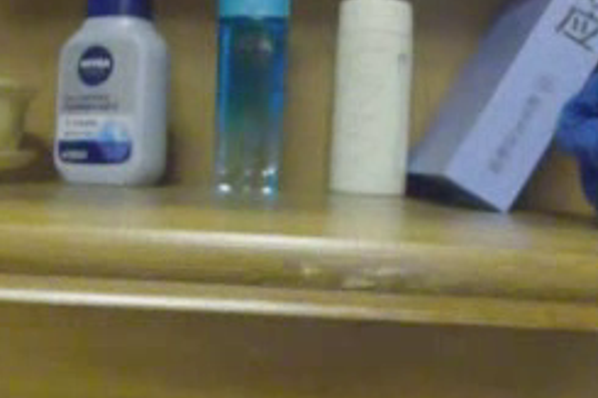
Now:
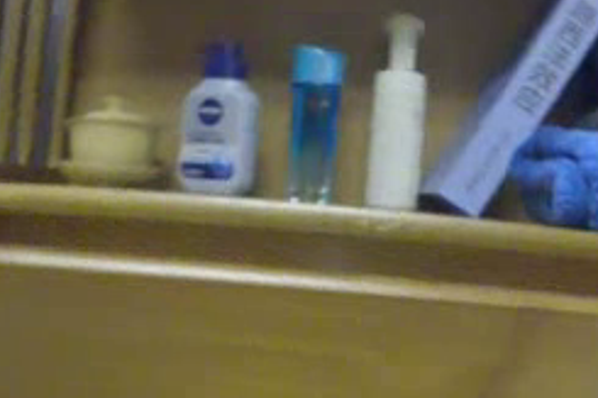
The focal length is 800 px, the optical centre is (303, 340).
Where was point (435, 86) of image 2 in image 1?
[425, 19]
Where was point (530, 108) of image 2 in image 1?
[585, 39]
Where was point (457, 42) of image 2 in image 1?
out of view
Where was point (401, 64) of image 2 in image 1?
out of view
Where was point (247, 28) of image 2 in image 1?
out of view
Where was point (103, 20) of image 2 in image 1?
out of view
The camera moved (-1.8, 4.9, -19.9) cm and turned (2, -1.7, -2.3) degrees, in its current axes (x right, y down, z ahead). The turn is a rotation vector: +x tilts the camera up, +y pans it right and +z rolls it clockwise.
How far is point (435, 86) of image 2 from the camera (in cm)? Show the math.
Match in image 1: (425, 19)
Lens distortion: too large to triangulate
Estimated depth ≈ 66.4 cm
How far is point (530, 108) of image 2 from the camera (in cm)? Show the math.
Match in image 1: (585, 39)
Lens distortion: too large to triangulate
Estimated depth ≈ 51.2 cm
